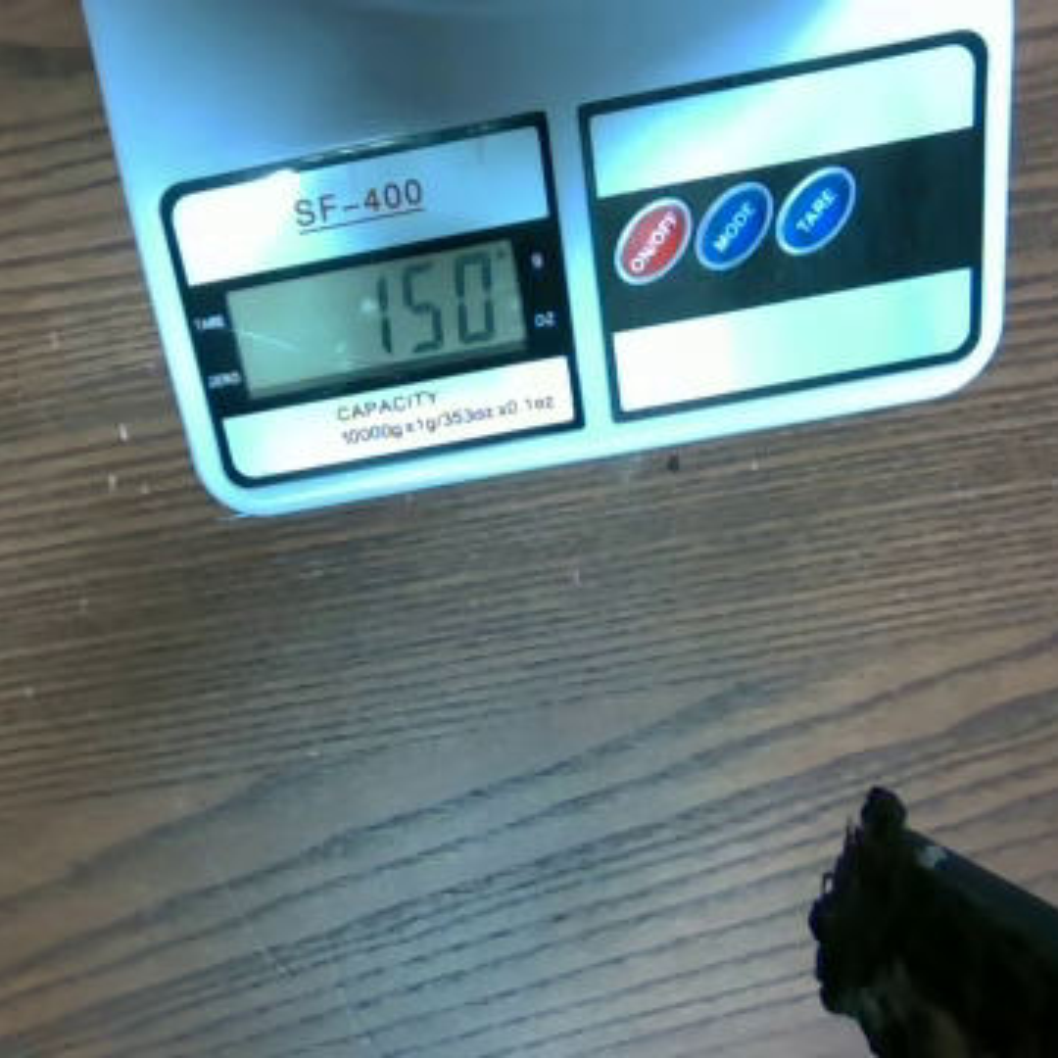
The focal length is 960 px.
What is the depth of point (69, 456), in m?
0.197
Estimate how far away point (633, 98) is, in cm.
16.1
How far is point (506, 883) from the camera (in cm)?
21.8
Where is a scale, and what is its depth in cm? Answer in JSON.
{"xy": [553, 233], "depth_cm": 16.8}
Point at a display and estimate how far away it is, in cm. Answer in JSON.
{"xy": [398, 312], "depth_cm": 17.3}
